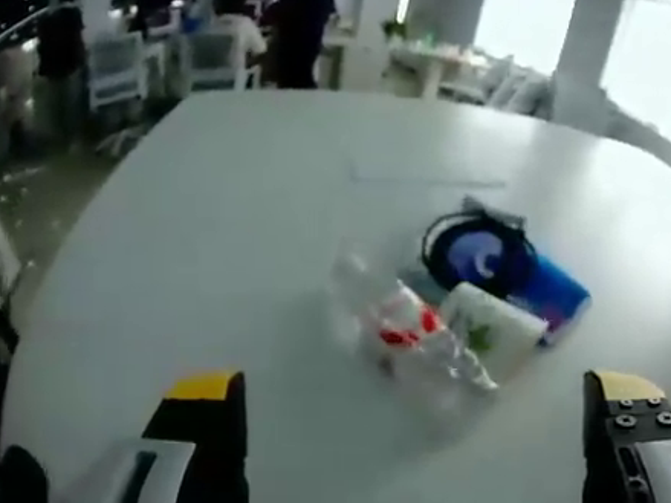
Find the distance between the blue packet near column 555, row 292 and the point at column 326, row 485. Use centimetres. No need to be exact.
Answer:
28 centimeters
Work out how far the point at column 418, row 173 is from the point at column 670, row 142. Use centimetres. No need to be exact.
Answer:
231 centimeters
Using depth, how far is the white paper cup near column 491, row 331 from the point at column 285, row 418? Use centimetres. No need to be exact.
Answer:
17 centimeters
Does the blue packet near column 555, row 292 appear deeper in the image than the white paper cup near column 491, row 331? (Y/N)
Answer:
Y
Now find how far the point at column 607, row 424 is from the point at column 459, row 26. Use centimetres. No need to be exact.
Answer:
526 centimeters
